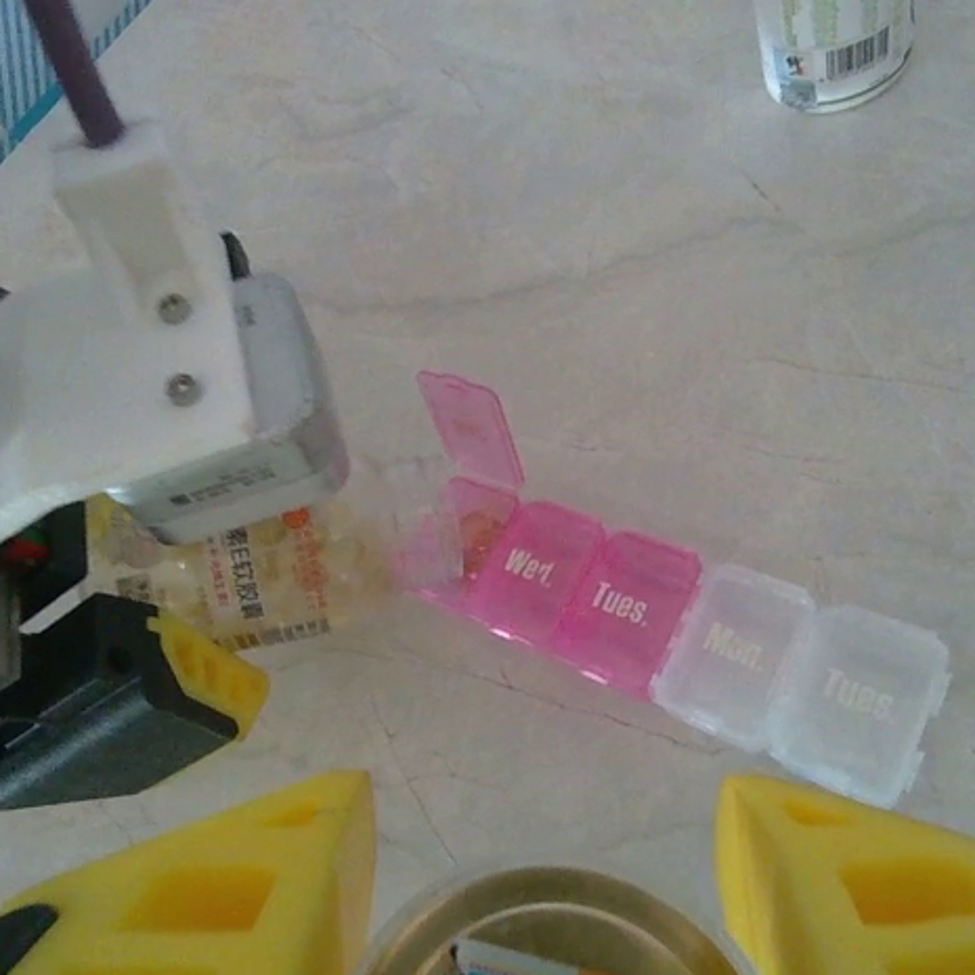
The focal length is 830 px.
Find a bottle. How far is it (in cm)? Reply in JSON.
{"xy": [835, 53], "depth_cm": 27.2}
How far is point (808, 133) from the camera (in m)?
0.29
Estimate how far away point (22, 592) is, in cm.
16.4
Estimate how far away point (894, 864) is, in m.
0.07
